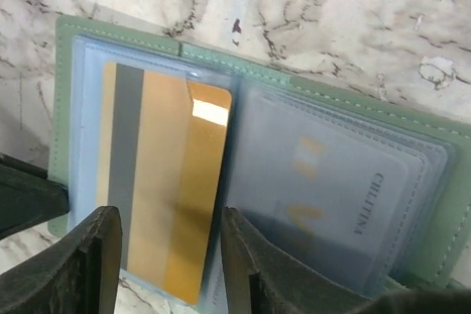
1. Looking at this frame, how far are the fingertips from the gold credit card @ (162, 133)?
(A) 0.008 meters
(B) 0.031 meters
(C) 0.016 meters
B
